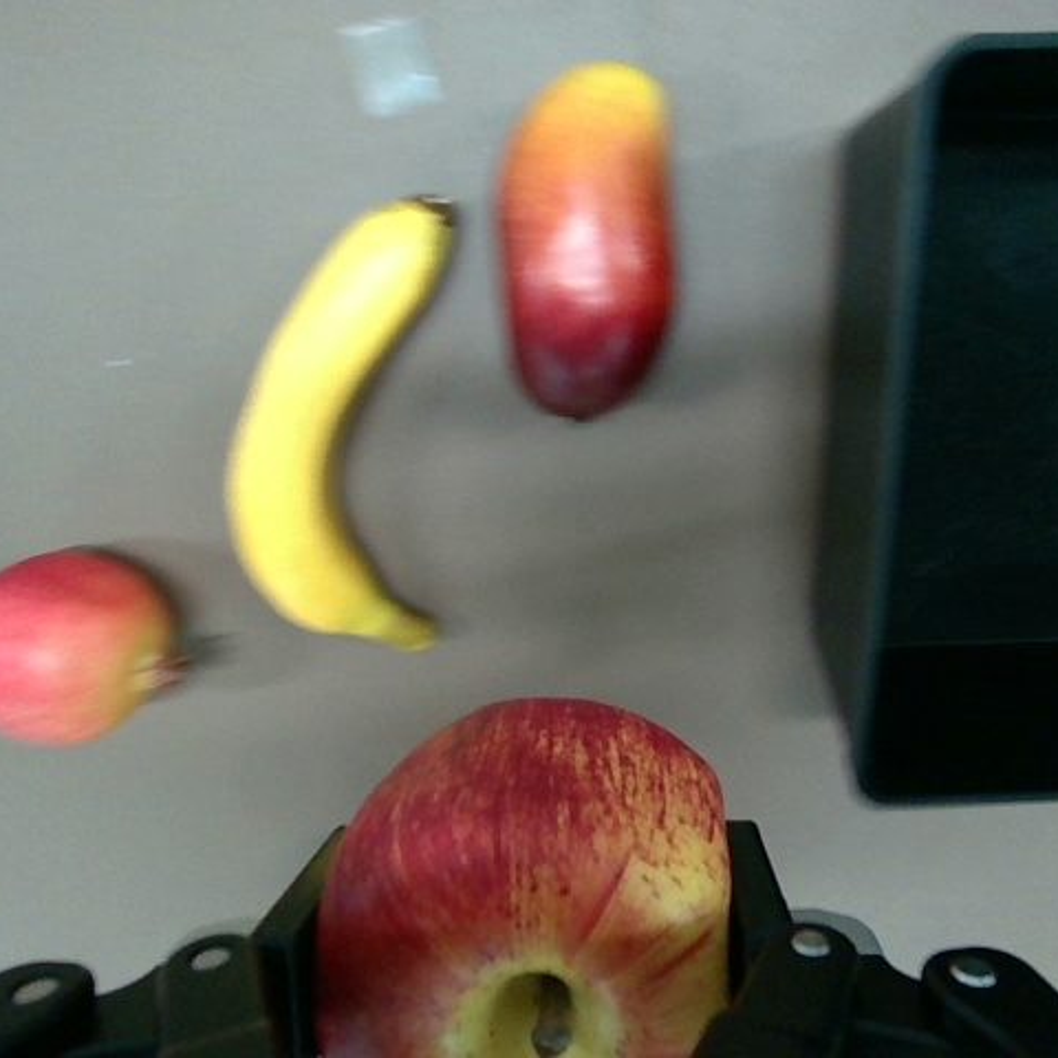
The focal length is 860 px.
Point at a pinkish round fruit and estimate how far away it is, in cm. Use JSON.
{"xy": [51, 642], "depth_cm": 32.6}
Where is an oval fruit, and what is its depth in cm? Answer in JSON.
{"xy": [587, 234], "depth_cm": 27.7}
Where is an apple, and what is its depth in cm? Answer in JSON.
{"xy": [527, 882], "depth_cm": 11.6}
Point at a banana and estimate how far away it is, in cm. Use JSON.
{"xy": [329, 419], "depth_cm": 32.5}
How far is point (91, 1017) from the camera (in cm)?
10.5
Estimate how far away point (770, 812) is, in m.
0.430
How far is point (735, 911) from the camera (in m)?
0.127
